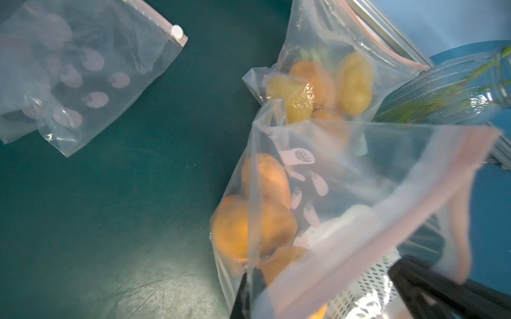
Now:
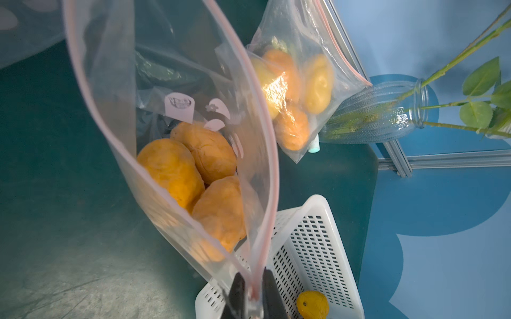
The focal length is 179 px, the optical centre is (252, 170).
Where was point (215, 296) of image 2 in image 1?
hidden
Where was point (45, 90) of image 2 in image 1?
[124, 139]
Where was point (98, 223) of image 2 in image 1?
[159, 235]
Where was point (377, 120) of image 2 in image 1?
[442, 108]
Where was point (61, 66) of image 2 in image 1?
[132, 120]
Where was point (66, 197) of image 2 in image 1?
[138, 215]
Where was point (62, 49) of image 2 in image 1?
[133, 107]
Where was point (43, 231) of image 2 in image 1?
[125, 240]
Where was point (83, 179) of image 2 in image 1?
[148, 200]
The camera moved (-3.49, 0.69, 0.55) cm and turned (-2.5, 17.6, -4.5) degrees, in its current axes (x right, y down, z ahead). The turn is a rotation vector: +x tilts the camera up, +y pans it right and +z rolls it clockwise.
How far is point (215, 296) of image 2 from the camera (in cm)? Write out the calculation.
In image 1: hidden, so can't triangulate
Depth ≈ 22.2 cm
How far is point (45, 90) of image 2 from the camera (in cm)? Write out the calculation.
In image 1: (124, 139)
Lens distortion: small
Without the rotation = (124, 139) rotated by (2.5, -17.6, 4.5) degrees = (15, 102)
Parallax in x = 15 - 45 = -30 px
Pixels from centre = 15 - 252 = -237 px
Depth = (focal length · move right - pixels from centre · move ahead) / parallax = (179 · (-3.49) - (-237) · 0.55) / (-30) = (-624.71 - (-130.35)) / (-30) = -494.36 / (-30) = 16.5 cm
